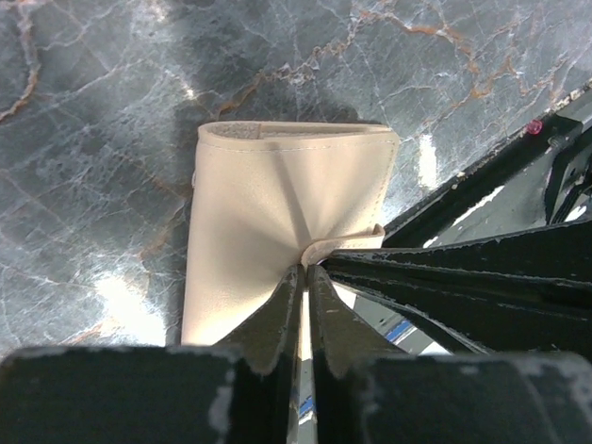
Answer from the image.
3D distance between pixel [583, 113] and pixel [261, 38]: 250 mm
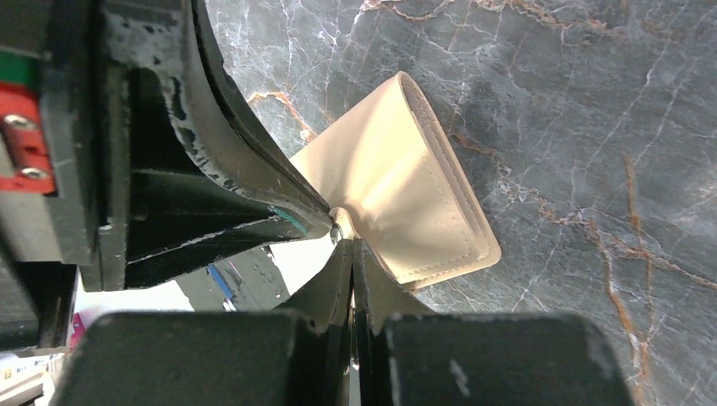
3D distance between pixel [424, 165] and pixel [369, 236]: 38 mm
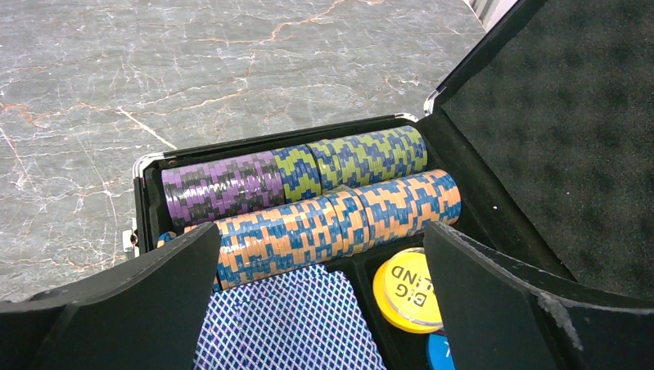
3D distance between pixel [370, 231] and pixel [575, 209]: 122 mm
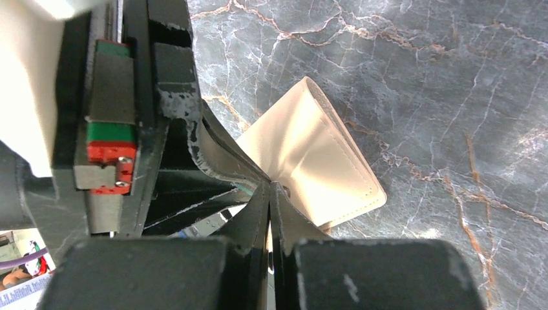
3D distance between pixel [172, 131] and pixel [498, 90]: 127 mm
